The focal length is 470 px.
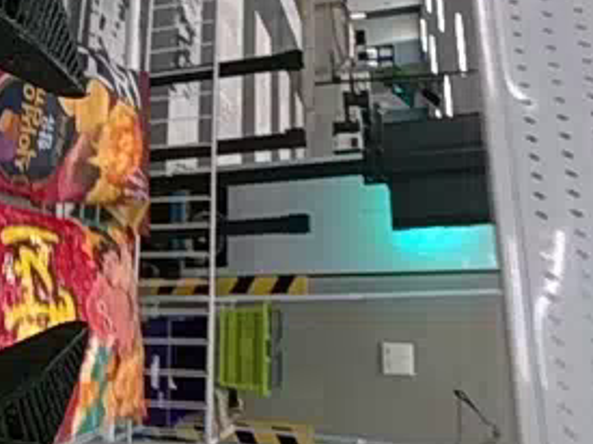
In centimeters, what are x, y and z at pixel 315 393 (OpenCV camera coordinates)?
(7.7, 71.9, 199.4)

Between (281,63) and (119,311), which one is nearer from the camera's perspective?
(119,311)

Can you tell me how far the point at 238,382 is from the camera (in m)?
1.750

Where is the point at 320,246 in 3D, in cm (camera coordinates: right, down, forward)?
(10.1, 10.9, 211.5)

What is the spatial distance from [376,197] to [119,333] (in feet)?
6.048

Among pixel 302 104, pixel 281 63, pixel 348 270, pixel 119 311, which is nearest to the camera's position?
pixel 119 311

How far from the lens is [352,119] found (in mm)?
9214

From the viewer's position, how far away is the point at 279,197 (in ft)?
7.205

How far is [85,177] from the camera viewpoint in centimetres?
31.4

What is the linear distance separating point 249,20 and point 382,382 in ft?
10.846

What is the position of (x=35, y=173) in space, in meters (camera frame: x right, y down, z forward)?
(-0.158, -0.029, 0.273)

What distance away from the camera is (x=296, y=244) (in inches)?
84.26

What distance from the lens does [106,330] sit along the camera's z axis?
0.318 metres

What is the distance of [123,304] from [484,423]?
1.807m

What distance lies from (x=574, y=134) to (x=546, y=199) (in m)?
0.059

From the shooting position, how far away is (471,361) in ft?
6.219

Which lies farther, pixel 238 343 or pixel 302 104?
pixel 302 104

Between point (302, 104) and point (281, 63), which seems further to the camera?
point (302, 104)

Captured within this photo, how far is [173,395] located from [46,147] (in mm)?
1522

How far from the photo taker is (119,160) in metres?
0.337

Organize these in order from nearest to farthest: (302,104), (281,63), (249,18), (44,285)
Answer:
1. (44,285)
2. (281,63)
3. (249,18)
4. (302,104)

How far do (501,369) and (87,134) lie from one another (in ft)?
6.322

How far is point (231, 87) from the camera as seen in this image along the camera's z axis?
3753mm
